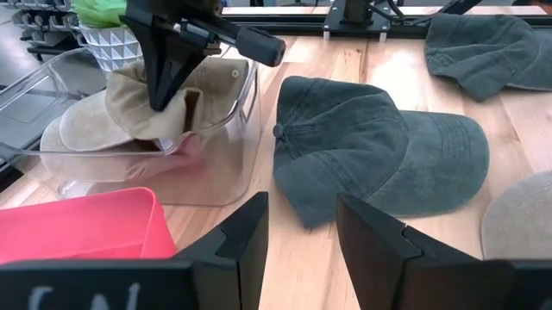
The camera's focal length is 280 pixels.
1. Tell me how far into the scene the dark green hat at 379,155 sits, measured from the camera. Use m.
0.260 m
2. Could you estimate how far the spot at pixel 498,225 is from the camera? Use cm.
24.1 cm
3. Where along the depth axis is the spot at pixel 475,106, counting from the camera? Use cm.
36.6 cm
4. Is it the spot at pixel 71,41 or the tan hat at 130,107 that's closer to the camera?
the tan hat at 130,107
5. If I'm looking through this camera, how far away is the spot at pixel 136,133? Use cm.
24.6 cm
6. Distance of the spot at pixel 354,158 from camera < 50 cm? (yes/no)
yes
